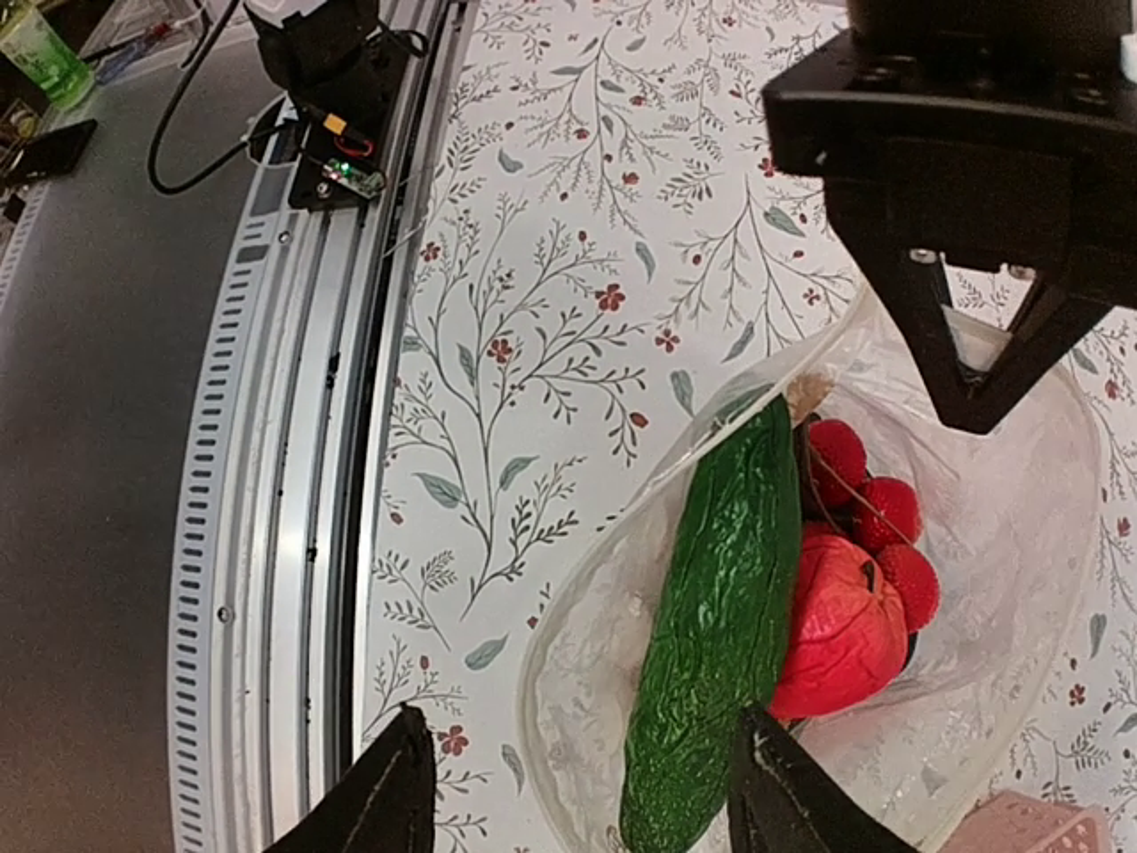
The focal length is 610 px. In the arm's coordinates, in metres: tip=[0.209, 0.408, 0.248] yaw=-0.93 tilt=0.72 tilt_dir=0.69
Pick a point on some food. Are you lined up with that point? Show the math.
Food: pixel (720, 635)
Going straight down, the gripper lands at: (600, 634)
Offset right in the picture ≈ 0.038 m
Offset up in the picture ≈ 0.011 m
Picture right, in the arm's axes = (cos(yaw), sin(yaw)) = (cos(-0.93), sin(-0.93)) = (0.598, -0.802)
Picture up, in the arm's axes = (-sin(yaw), cos(yaw)) = (0.802, 0.598)
Move = offset right * picture right + offset up * picture up = 0.038 * (0.598, -0.802) + 0.011 * (0.802, 0.598) = (0.032, -0.024) m
New position = tip + move = (0.209, 0.408) + (0.032, -0.024) = (0.241, 0.384) m
Distance to move = sqrt(0.032^2 + (-0.024)^2) = 0.040 m
Lined up (within 0.02 m)? 0.040 >= 0.02, so no
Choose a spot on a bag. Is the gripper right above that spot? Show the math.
Bag: pixel (1008, 496)
Going straight down, the gripper lands at: (600, 634)
Offset right in the picture ≈ 0.273 m
Offset up in the picture ≈ 0.061 m
Picture right, in the arm's axes = (cos(yaw), sin(yaw)) = (cos(-0.93), sin(-0.93)) = (0.598, -0.802)
Picture up, in the arm's axes = (-sin(yaw), cos(yaw)) = (0.802, 0.598)
Move = offset right * picture right + offset up * picture up = 0.273 * (0.598, -0.802) + 0.061 * (0.802, 0.598) = (0.212, -0.182) m
New position = tip + move = (0.209, 0.408) + (0.212, -0.182) = (0.421, 0.226) m
Distance to move = sqrt(0.212^2 + (-0.182)^2) = 0.279 m
Lined up (within 0.02 m)? 0.279 >= 0.02, so no
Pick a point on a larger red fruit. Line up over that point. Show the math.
Larger red fruit: pixel (850, 629)
Going straight down, the gripper lands at: (600, 634)
Offset right in the picture ≈ 0.082 m
Offset up in the picture ≈ 0.006 m
Picture right, in the arm's axes = (cos(yaw), sin(yaw)) = (cos(-0.93), sin(-0.93)) = (0.598, -0.802)
Picture up, in the arm's axes = (-sin(yaw), cos(yaw)) = (0.802, 0.598)
Move = offset right * picture right + offset up * picture up = 0.082 * (0.598, -0.802) + 0.006 * (0.802, 0.598) = (0.054, -0.062) m
New position = tip + move = (0.209, 0.408) + (0.054, -0.062) = (0.263, 0.346) m
Distance to move = sqrt(0.054^2 + (-0.062)^2) = 0.082 m
Lined up to begin with (within 0.02 m)? 0.082 >= 0.02, so no
